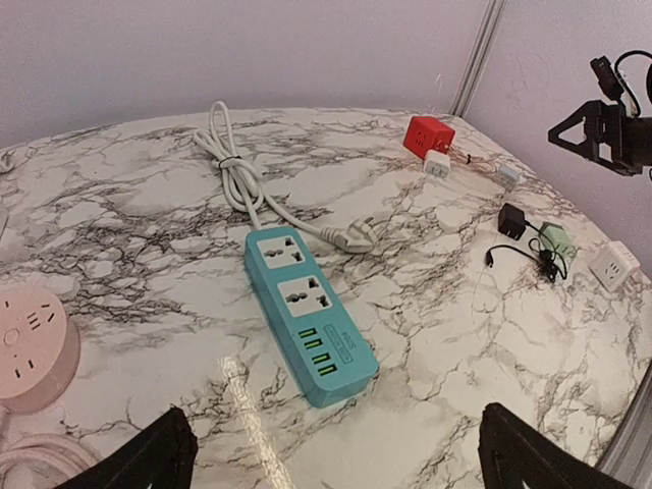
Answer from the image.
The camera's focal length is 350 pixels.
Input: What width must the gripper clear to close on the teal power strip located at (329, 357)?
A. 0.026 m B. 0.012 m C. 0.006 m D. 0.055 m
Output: D.
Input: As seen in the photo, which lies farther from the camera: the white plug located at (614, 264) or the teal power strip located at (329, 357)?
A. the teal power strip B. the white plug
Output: B.
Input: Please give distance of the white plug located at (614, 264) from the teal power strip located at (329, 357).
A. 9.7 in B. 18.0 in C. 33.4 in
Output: B.
